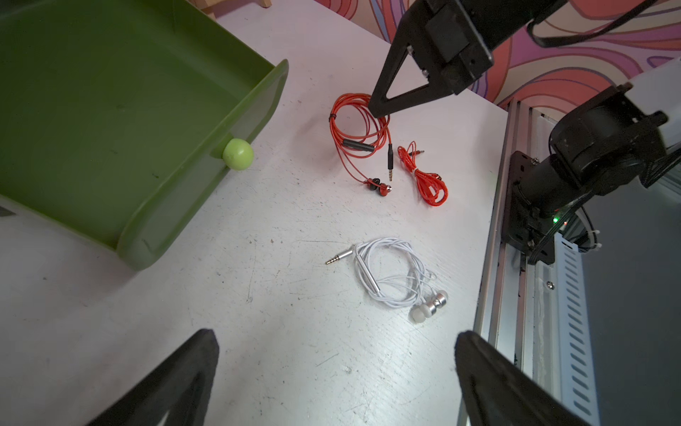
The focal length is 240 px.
Aiming the tool tip at the round knob @ (237, 154) without moving forward requires 3.1 in left and 1.6 in up.
The axial distance from the jaws to the round knob @ (237, 154) is 4.6 in.
